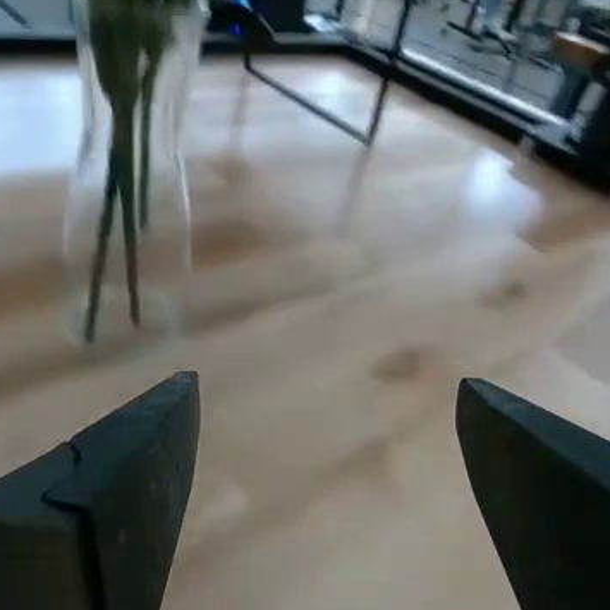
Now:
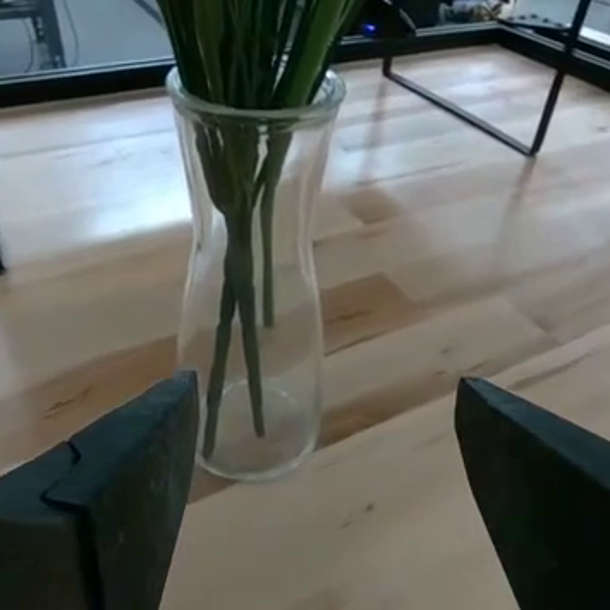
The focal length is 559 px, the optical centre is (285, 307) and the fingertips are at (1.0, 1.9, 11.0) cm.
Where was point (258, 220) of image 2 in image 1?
[139, 116]
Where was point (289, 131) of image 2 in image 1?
[169, 17]
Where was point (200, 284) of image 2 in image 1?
[85, 176]
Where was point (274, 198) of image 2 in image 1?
[154, 96]
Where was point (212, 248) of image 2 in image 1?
[94, 134]
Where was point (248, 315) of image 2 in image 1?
[128, 209]
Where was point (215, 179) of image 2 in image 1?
[104, 66]
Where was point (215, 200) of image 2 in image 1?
[103, 87]
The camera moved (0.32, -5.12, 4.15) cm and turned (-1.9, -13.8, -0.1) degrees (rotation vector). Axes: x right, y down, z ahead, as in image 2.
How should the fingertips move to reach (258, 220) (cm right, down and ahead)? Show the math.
In image 1: (139, 116)
Lens distortion: small
Without the rotation = (139, 116) rotated by (1.9, 13.8, 0.1) degrees = (276, 101)
Shift in y = 101 - 220 = -119 px
Pixels from centre = 101 - 307 = -206 px
Depth = (focal length * move down - pixels from centre * move ahead) / shift = (559 * (-5.12) - (-206) * 4.15) / (-119) = (-2862.08 - (-854.9)) / (-119) = -2007.18 / (-119) = 16.9 cm
Right of the camera = (x - centre x) * depth / focal length = (258 - 285) * 16.9 / 559 = -0.8 cm
Down from the camera = (y - centre y) * depth / focal length = (220 - 307) * 16.9 / 559 = -2.6 cm
From the fingertips = (right, down, depth) - fingertips = (-0.8, -2.6, 16.9) - (1.0, 1.9, 11.0) = (-1.8, -4.5, 5.9) cm
Would closing now pinch that exact spot? no
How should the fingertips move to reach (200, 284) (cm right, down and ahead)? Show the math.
In image 1: (85, 176)
Lens distortion: small
Without the rotation = (85, 176) rotated by (1.9, 13.8, 0.1) degrees = (227, 164)
Shift in y = 164 - 284 = -120 px
Pixels from centre = 164 - 307 = -143 px
Depth = (focal length * move down - pixels from centre * move ahead) / shift = (559 * (-5.12) - (-143) * 4.15) / (-120) = (-2862.08 - (-593.45)) / (-120) = -2268.63 / (-120) = 18.9 cm
Right of the camera = (x - centre x) * depth / focal length = (200 - 285) * 18.9 / 559 = -2.9 cm
Down from the camera = (y - centre y) * depth / focal length = (284 - 307) * 18.9 / 559 = -0.8 cm
From the fingertips = (right, down, depth) - fingertips = (-2.9, -0.8, 18.9) - (1.0, 1.9, 11.0) = (-3.9, -2.7, 7.9) cm
Would closing now pinch that exact spot? no
